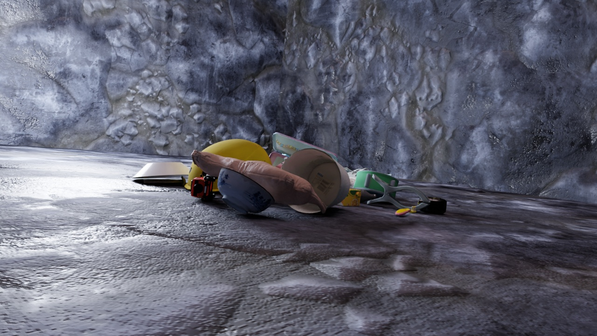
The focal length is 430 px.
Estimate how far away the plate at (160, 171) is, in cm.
118.5
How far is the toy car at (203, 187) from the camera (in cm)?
92.6
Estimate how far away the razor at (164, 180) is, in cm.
112.2
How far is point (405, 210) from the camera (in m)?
1.001
